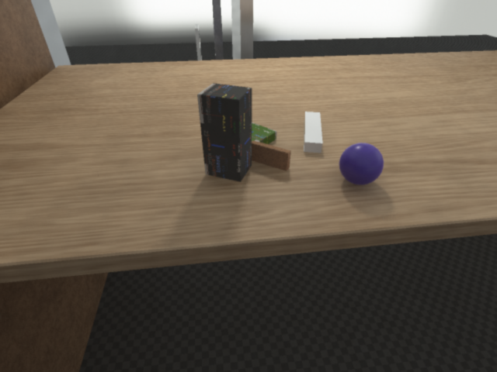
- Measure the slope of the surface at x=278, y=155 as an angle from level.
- About 89 deg
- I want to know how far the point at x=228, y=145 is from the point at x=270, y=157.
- About 0.080 meters
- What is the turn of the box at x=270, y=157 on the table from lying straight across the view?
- About 30 deg
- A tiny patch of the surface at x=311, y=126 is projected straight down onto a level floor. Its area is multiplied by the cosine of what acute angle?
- About 0 deg
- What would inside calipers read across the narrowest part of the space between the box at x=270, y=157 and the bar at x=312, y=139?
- About 0.057 meters
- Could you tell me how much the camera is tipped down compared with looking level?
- About 37 deg
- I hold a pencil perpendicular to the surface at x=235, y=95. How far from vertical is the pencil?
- About 1 deg
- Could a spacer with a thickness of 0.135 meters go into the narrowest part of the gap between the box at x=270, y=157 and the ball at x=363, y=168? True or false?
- False
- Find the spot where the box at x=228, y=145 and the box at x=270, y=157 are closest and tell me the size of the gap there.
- About 0.013 meters
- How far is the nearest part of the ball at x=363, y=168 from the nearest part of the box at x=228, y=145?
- About 0.124 meters
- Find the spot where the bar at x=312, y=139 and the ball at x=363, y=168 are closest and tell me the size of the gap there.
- About 0.057 meters
